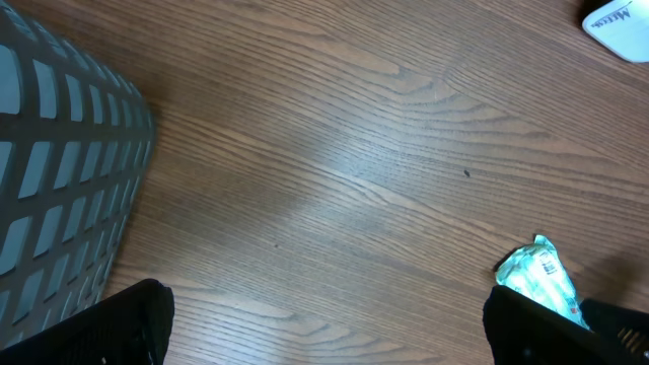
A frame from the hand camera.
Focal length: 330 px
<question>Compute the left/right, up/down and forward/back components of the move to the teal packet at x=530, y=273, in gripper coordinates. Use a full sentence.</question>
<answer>In the end effector's own frame, reaching the teal packet at x=530, y=273 takes a move of 8.9 in right, 6.9 in down and 8.3 in forward.</answer>
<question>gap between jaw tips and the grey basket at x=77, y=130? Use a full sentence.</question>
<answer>The grey basket at x=77, y=130 sits 6.0 in from the gripper's fingertips.</answer>
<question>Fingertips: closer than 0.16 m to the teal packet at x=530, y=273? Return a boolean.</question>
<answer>False</answer>
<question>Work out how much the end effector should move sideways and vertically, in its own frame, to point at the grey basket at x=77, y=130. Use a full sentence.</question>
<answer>The in-plane displacement from the gripper axis to the grey basket at x=77, y=130 amounts to 4.9 in left and 1.0 in up.</answer>
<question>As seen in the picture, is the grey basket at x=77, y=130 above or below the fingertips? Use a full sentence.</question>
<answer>The grey basket at x=77, y=130 appears above the fingertips in the picture.</answer>
